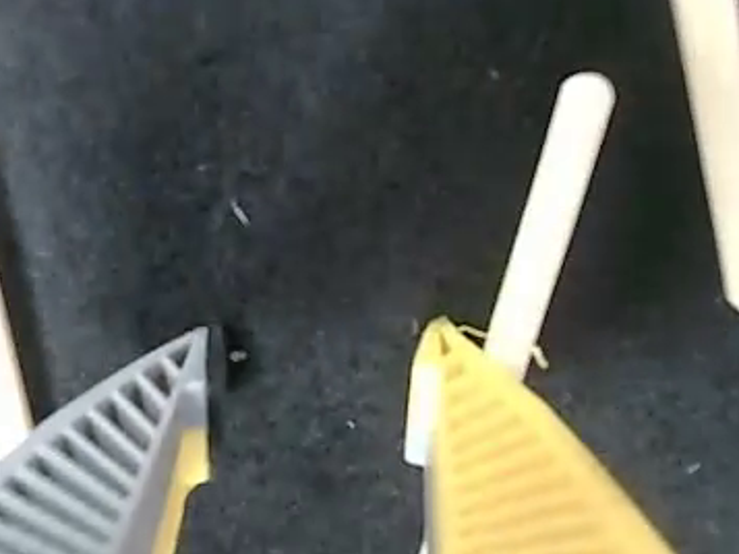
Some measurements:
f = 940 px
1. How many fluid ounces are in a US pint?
There are 16 US fluid ounces in a US pint.
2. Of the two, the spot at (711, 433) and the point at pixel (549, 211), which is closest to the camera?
point at pixel (549, 211)
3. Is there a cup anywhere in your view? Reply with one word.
No
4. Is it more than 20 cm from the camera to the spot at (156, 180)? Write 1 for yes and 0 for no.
0
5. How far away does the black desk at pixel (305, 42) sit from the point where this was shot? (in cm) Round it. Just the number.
10
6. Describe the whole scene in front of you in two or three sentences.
My two ribbed gripper fingers, one grey and one yellow, reach in from the bottom over a dark, speckled surface. A pale stick with a rounded end lies partly behind the yellow finger, and other pale pieces are cut off at the left and right edges. A few tiny light bits are scattered about.
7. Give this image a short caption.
Open gripper near a pale stick
